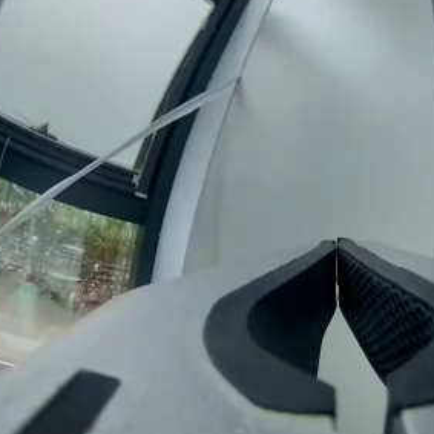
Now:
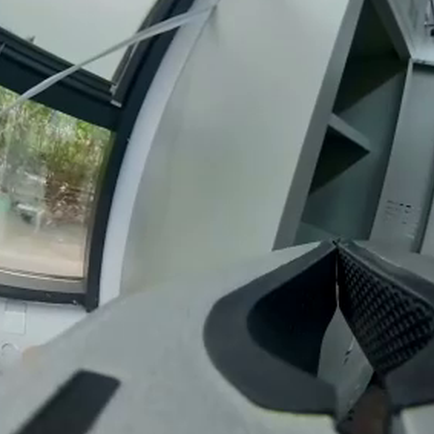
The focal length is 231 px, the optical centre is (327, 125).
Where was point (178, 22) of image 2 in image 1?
[202, 100]
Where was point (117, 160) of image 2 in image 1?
[149, 256]
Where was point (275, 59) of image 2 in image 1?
[349, 149]
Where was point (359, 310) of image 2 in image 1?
on the gripper
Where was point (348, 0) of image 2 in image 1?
out of view
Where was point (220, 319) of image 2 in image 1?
on the gripper
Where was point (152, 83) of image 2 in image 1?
[179, 169]
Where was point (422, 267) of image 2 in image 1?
on the gripper
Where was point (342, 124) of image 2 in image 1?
hidden
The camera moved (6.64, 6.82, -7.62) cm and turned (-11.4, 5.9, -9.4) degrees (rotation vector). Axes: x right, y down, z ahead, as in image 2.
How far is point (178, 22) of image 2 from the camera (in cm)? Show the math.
Same point in image 1: (202, 100)
Lens distortion: too large to triangulate
Estimated depth ≈ 44.6 cm
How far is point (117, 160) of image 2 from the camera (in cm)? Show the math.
Same point in image 1: (149, 256)
Lens distortion: too large to triangulate
Estimated depth ≈ 54.9 cm
